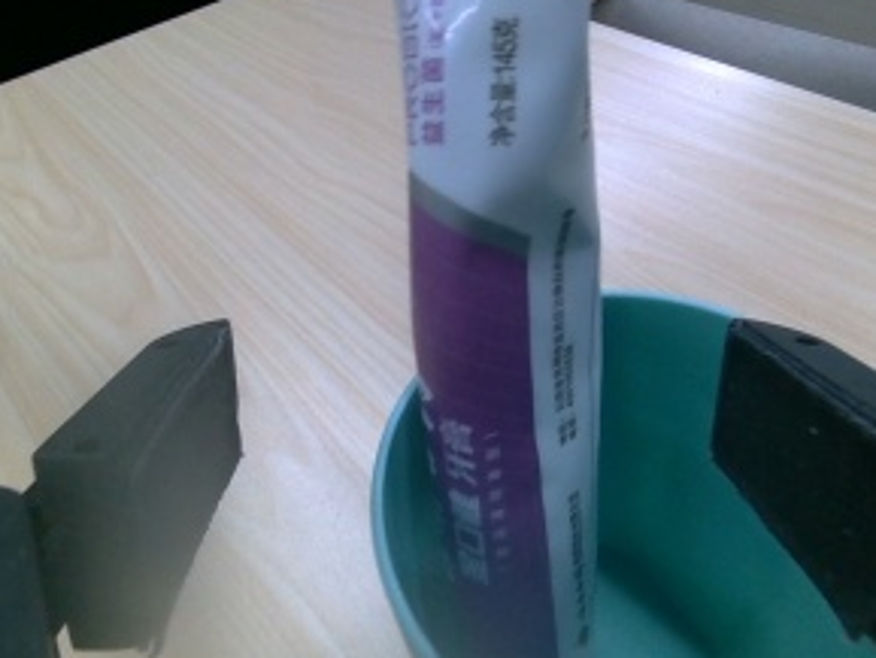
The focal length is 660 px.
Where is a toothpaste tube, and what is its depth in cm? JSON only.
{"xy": [492, 10], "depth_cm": 8.3}
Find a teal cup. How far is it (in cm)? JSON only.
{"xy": [713, 614], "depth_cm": 16.3}
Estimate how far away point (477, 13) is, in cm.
8.3
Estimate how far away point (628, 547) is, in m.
0.18
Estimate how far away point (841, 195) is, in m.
0.30
